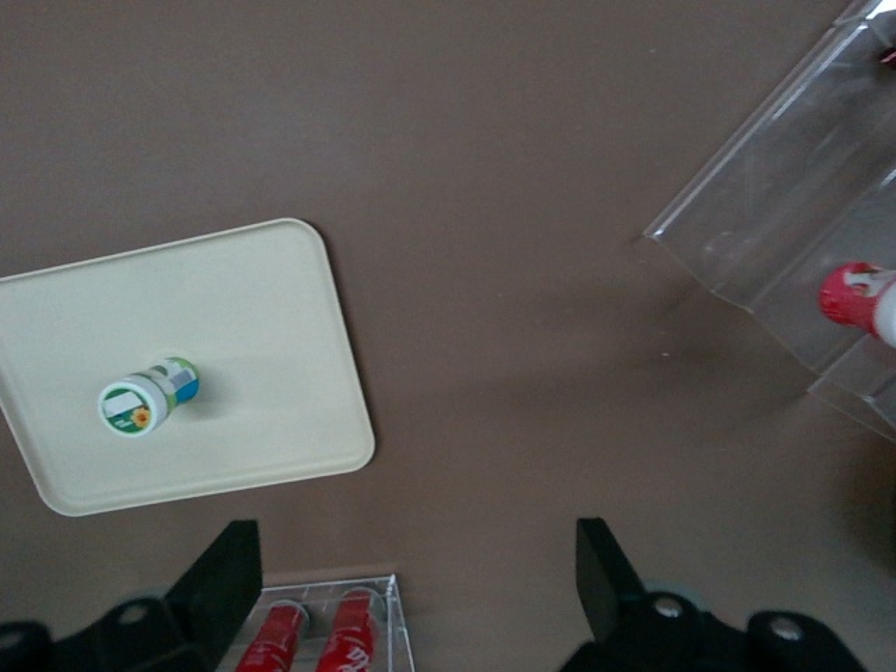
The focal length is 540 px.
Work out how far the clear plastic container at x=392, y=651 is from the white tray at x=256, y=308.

16 in.

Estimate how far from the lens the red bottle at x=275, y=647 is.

22 in.

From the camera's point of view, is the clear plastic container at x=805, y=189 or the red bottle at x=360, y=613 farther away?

The red bottle.

